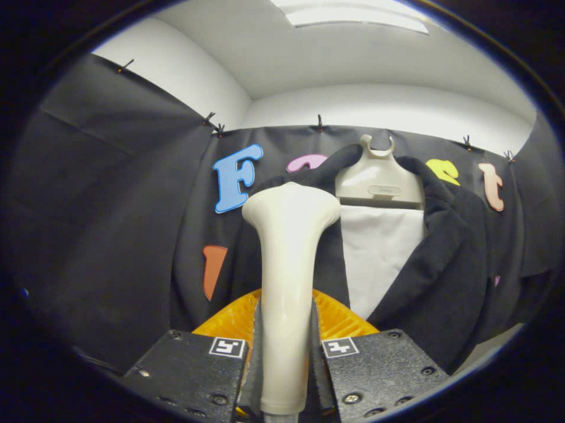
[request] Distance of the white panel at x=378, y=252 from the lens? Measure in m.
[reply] Estimated at 0.193 meters.
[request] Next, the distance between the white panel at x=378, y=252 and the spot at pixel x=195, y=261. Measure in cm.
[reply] ~72.0 centimeters
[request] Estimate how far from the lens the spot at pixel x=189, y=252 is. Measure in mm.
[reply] It's 711 millimeters away.
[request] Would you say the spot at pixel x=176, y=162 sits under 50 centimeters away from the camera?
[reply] nope
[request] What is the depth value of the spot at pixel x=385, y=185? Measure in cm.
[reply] Approximately 23.6 centimeters.
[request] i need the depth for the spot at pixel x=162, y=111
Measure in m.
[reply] I'd say 0.636 meters.
